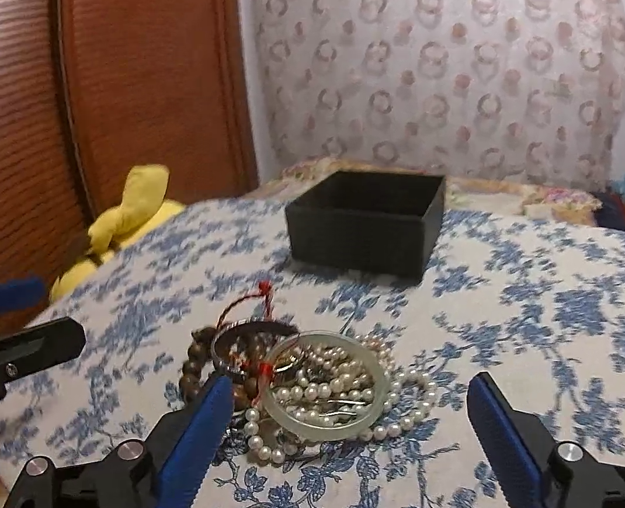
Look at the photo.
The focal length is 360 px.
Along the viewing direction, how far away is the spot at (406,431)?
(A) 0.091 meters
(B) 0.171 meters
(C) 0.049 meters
(B)

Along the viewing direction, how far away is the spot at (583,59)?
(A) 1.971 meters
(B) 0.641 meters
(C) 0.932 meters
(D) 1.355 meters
(D)

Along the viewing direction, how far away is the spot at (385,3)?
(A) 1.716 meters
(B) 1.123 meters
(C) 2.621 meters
(A)

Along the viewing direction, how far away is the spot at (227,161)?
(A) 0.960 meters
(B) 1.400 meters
(B)

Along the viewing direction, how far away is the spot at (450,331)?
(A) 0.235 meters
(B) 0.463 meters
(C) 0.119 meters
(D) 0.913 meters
(A)

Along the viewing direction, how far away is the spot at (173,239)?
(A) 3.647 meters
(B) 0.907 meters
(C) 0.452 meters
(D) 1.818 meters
(C)

